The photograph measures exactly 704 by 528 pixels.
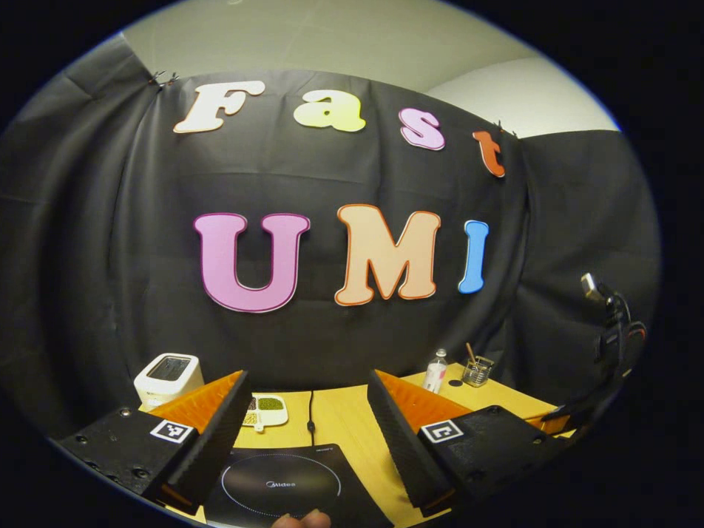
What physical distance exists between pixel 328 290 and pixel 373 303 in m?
0.142

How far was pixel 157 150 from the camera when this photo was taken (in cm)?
45.1

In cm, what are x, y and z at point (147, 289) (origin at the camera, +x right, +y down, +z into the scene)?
(-56.9, 8.1, 47.7)

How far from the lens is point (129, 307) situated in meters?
0.438

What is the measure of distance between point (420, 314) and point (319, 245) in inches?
16.23

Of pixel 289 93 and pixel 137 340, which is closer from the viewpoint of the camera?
pixel 137 340

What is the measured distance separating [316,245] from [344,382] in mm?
511

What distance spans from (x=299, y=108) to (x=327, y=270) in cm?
58.4

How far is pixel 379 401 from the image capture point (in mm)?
113

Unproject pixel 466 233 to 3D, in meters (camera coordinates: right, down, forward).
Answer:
(0.404, -0.120, 0.753)

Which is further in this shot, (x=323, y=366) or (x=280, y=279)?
(x=323, y=366)

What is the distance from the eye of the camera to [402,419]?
81mm

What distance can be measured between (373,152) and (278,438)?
90.4 centimetres

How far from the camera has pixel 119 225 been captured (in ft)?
1.379

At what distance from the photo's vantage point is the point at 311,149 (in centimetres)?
58.8

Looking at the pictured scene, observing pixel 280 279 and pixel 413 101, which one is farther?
pixel 413 101

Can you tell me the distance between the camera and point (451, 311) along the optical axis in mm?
782

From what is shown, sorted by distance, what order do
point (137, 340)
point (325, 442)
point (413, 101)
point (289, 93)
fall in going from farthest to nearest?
point (413, 101)
point (289, 93)
point (137, 340)
point (325, 442)

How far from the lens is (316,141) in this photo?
0.591 meters

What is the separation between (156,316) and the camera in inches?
19.35

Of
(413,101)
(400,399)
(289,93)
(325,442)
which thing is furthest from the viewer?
(413,101)

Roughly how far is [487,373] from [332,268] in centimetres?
66.3

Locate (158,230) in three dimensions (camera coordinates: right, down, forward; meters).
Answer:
(-0.519, -0.111, 0.478)
